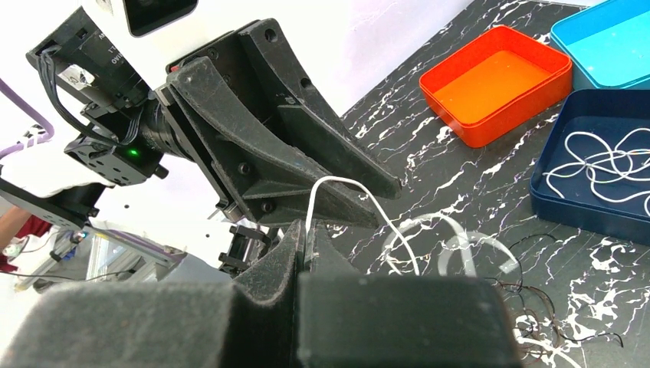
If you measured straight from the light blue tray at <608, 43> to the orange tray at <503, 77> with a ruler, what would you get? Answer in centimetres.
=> 15.5 cm
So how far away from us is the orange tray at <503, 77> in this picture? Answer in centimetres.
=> 61.1 cm
